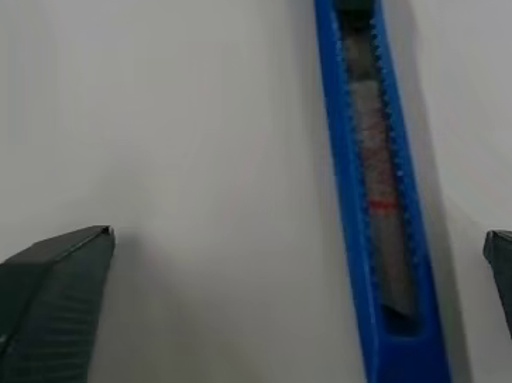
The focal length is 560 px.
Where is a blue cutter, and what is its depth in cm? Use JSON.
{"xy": [388, 258], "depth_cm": 10.1}
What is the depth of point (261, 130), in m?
0.111
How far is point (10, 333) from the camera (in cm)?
6.3
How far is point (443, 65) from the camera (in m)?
0.119
